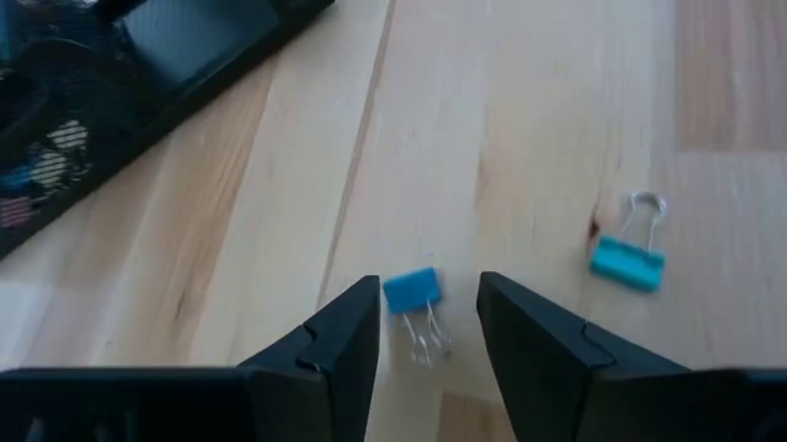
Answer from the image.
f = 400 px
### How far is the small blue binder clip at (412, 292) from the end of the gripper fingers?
I estimate 6 millimeters.

